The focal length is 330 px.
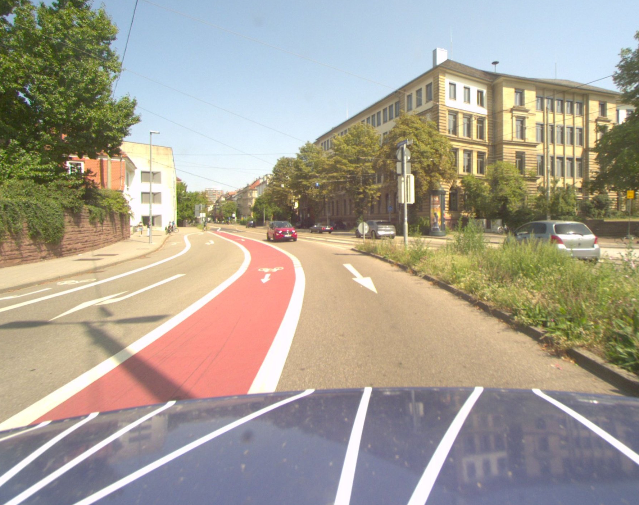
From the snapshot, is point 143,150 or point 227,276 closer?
point 227,276

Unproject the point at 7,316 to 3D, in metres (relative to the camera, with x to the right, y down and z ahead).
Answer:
(-6.11, 1.23, 7.79)

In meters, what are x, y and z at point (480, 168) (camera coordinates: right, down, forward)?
(20.91, -10.71, 38.81)

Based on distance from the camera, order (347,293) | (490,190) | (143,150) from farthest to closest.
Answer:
(143,150) > (490,190) > (347,293)

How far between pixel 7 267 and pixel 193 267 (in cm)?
621

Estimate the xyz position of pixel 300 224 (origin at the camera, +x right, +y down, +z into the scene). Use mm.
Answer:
(-3122, -5789, 66723)

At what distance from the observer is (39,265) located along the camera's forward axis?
15094 millimetres

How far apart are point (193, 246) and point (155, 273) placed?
43.7 feet

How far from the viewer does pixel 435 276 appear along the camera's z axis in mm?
8087

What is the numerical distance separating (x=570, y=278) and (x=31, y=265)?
60.1 feet

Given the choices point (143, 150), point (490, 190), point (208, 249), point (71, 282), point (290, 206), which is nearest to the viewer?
point (71, 282)

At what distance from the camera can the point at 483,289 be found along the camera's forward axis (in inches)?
232

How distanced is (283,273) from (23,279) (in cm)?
813

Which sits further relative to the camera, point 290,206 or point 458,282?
point 290,206

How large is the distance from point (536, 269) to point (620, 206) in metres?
55.5

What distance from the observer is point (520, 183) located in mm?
30813

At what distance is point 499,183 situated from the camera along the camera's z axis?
32702 mm

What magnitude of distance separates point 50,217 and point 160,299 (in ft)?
34.8

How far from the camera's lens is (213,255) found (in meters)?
18.8

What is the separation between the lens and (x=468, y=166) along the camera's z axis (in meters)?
38.6

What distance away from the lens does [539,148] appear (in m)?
38.6

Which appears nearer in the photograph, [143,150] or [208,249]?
[208,249]

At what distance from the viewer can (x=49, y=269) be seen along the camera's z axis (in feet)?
46.4
